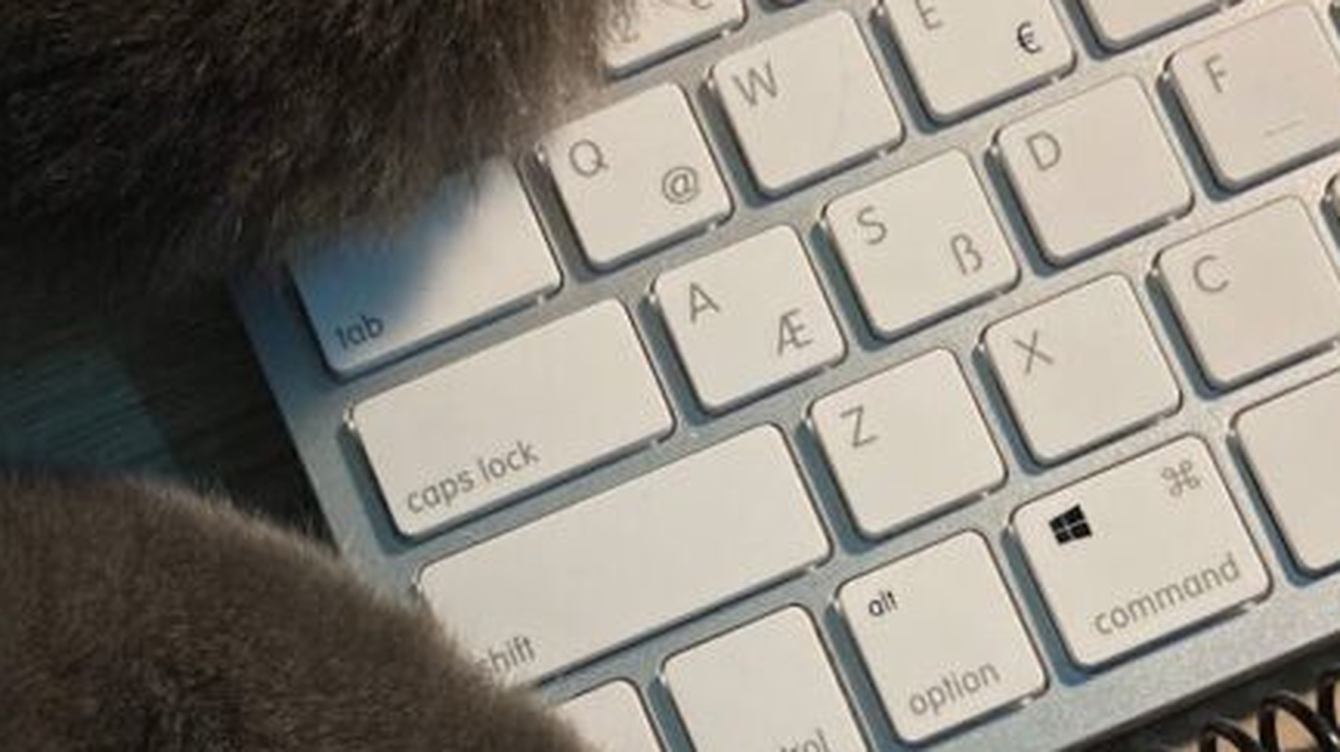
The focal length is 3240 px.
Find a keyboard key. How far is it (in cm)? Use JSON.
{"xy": [629, 558], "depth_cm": 32.5}
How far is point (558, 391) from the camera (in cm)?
32.9
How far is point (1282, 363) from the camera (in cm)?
32.3
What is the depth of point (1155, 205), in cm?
32.6
